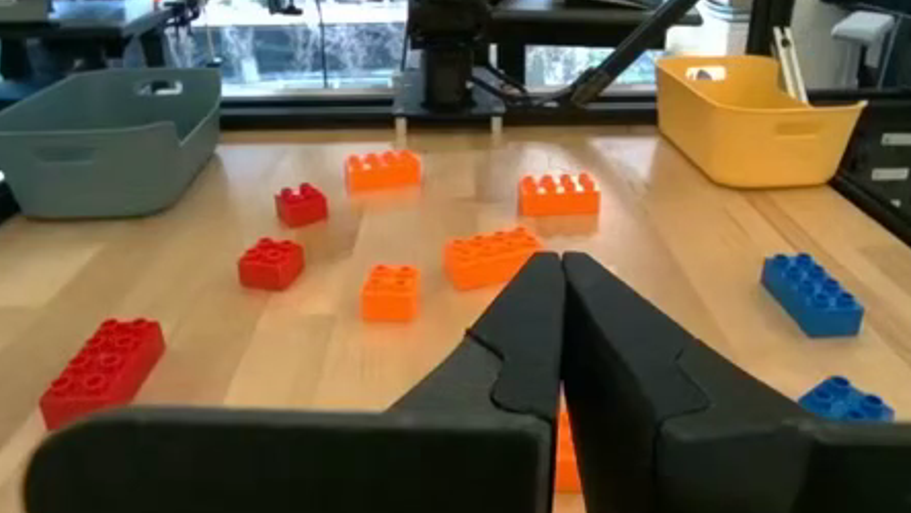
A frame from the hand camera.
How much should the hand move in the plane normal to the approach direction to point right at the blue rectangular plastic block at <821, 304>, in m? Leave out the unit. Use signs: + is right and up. [0.187, -0.158]
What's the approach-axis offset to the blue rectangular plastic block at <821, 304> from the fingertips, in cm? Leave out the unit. 24.9
